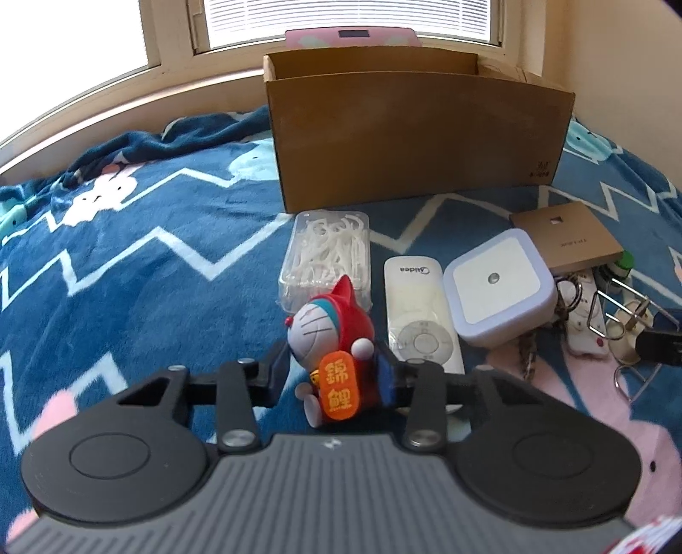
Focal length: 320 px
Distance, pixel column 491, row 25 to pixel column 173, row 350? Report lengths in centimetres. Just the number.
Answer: 88.2
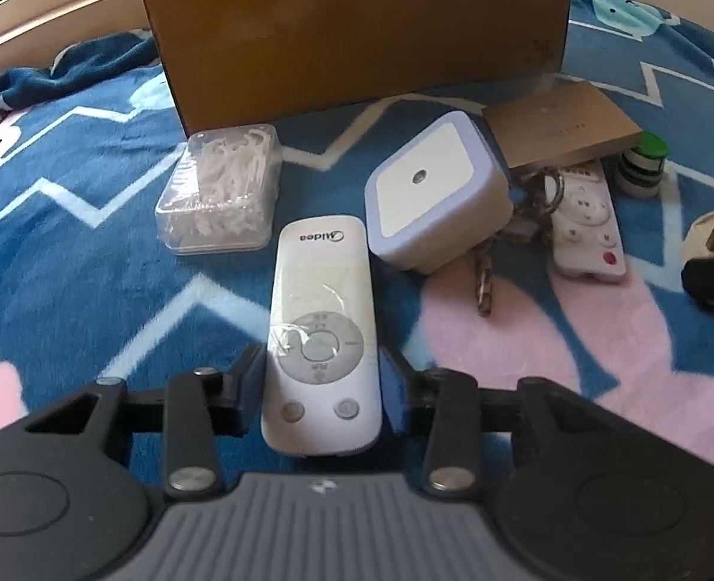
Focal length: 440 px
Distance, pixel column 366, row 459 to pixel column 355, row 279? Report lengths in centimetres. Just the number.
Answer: 6.9
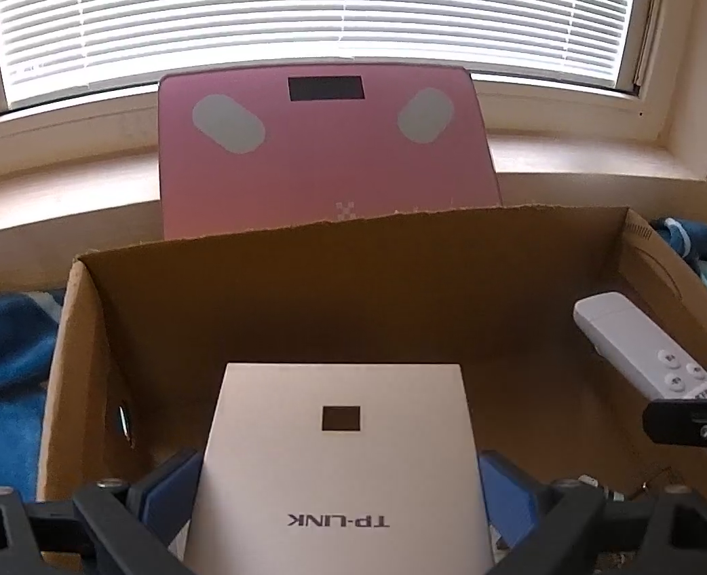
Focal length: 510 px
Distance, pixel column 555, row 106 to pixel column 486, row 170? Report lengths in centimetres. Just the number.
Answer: 17.5
